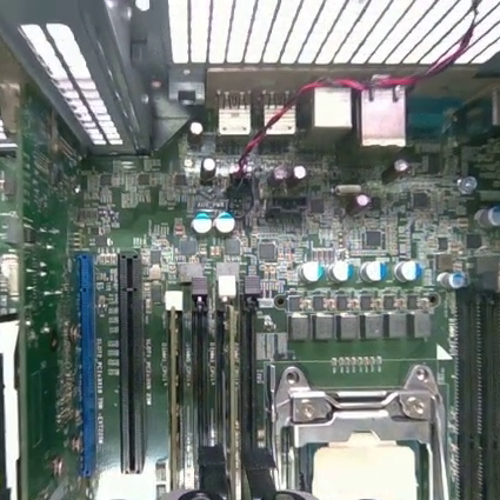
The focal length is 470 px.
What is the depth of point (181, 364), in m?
0.196
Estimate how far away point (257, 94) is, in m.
0.180
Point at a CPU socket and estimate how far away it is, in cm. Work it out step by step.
Pixel: (358, 454)
Opposite edges: (274, 447), (446, 447)
Span in pixels = 446 - 274 = 172 px
True span ~ 7.2 cm
Depth = focal length * true span / span in pixels = 470 * 7.2 / 172 = 19.7 cm
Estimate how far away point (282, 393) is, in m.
0.197
